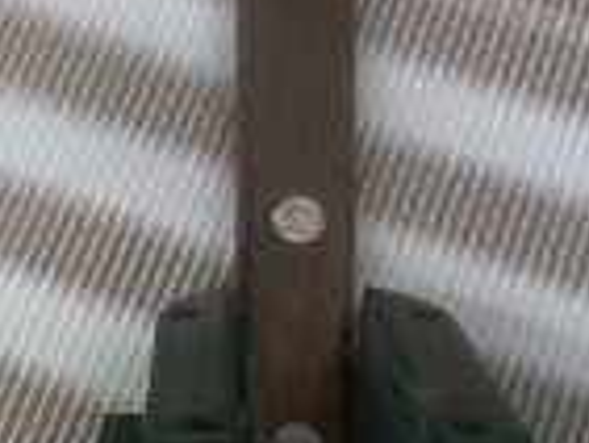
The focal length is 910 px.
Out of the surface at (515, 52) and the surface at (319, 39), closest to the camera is the surface at (319, 39).
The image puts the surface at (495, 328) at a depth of twelve centimetres.
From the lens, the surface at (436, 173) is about twelve centimetres away.
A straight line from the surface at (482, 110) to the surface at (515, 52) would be one centimetre long.
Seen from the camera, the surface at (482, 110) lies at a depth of twelve centimetres.
